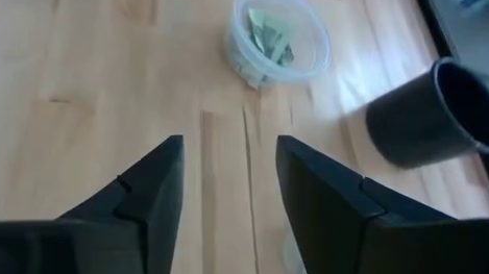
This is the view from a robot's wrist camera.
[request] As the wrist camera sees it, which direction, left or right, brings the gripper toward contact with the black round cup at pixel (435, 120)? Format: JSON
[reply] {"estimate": "right"}
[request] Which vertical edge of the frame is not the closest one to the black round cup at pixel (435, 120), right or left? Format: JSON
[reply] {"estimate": "left"}
